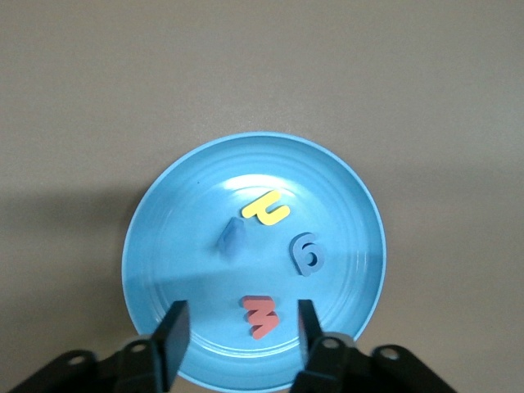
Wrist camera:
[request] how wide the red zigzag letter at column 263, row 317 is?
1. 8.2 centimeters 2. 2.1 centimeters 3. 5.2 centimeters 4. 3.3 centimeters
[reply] 2.
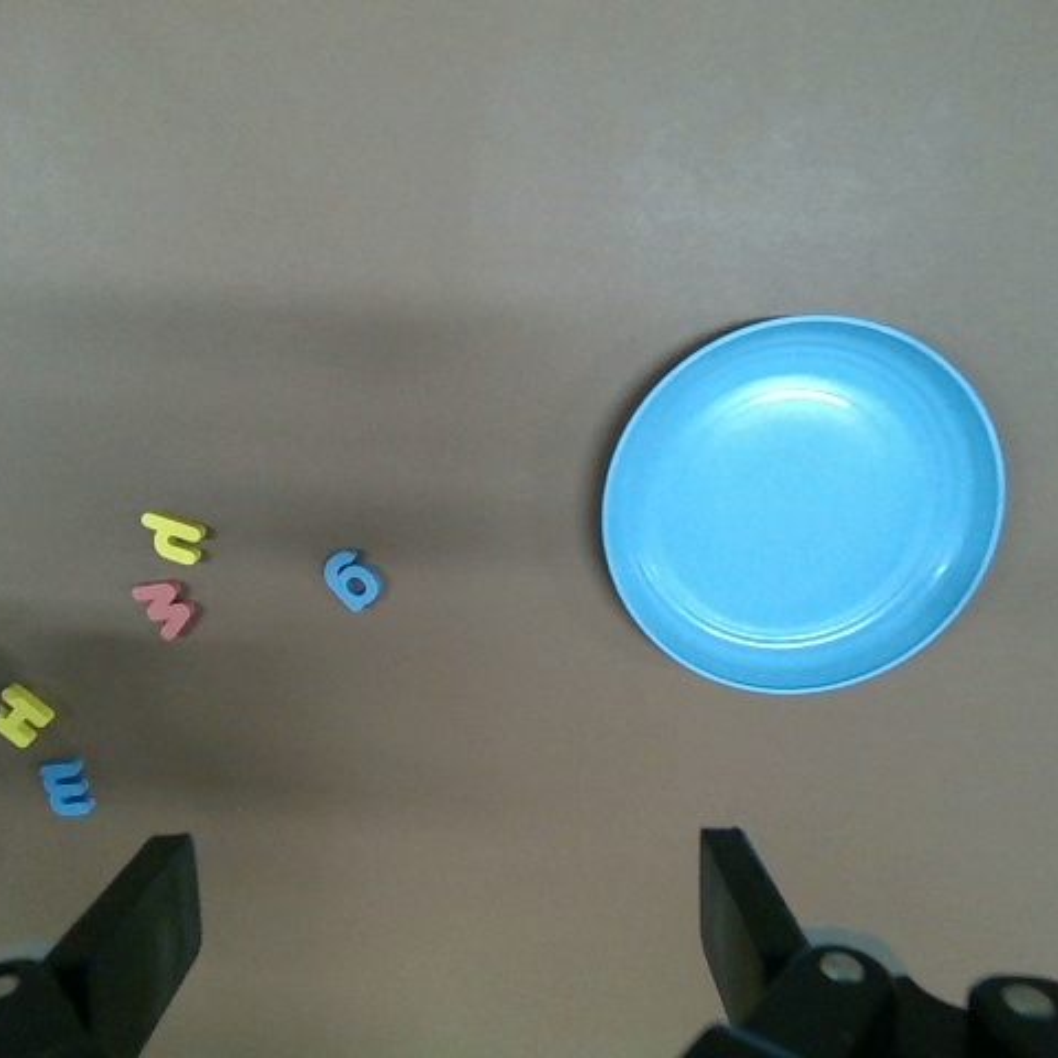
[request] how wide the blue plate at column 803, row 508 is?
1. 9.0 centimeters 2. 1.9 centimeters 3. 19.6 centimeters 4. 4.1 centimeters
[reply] 3.
